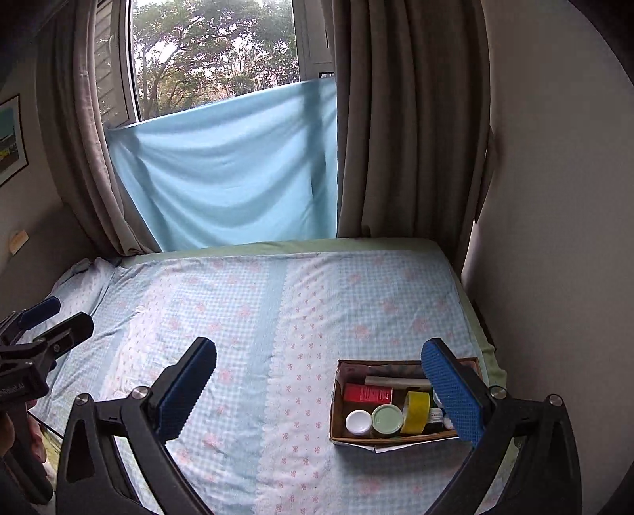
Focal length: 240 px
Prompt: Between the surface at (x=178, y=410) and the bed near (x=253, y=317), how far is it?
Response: 64.9 centimetres.

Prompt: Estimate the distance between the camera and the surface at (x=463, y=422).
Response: 6.5 centimetres.

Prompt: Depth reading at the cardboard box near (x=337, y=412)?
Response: 41.6 centimetres.

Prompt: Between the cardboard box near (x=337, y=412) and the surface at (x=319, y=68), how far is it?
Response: 110.2 centimetres.

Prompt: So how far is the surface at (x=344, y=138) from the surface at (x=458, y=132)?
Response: 40.8 centimetres.

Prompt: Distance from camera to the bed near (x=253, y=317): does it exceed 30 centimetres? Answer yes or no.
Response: Yes.

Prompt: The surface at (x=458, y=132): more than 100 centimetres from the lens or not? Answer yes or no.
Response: No.

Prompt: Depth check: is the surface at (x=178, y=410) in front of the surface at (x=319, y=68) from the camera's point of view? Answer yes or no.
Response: Yes.

